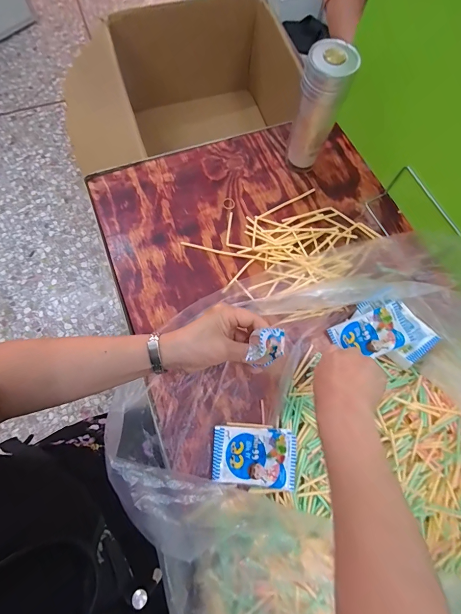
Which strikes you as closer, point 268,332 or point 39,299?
point 268,332

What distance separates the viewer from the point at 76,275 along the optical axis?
1173 millimetres

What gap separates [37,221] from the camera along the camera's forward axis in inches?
48.16

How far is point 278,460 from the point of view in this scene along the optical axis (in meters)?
0.43

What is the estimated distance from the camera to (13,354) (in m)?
0.33

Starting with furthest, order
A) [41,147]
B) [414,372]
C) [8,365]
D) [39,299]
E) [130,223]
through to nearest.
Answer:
[41,147] > [39,299] > [130,223] > [414,372] > [8,365]

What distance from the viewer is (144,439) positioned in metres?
0.48

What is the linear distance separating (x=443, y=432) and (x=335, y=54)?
1.679ft

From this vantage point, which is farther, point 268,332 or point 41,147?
point 41,147

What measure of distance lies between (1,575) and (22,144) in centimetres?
159.1

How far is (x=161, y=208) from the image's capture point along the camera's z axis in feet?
1.83

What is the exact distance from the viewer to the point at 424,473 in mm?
405

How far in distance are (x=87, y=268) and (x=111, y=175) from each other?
2.246 ft

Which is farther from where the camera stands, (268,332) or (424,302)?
(424,302)

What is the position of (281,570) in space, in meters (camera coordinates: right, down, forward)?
(0.058, 0.301, 0.365)

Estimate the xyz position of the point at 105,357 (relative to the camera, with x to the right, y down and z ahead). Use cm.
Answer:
(-13.7, 5.5, 35.0)

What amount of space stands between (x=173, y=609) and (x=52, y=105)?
5.578ft

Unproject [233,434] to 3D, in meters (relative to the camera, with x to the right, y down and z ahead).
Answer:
(0.004, 0.177, 0.442)

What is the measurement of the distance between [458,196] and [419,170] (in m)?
0.07

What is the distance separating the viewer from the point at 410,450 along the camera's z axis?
0.41 m

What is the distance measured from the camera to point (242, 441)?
0.44 metres

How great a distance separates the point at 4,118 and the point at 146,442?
1556 millimetres

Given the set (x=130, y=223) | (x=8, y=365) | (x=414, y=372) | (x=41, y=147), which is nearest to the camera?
(x=8, y=365)
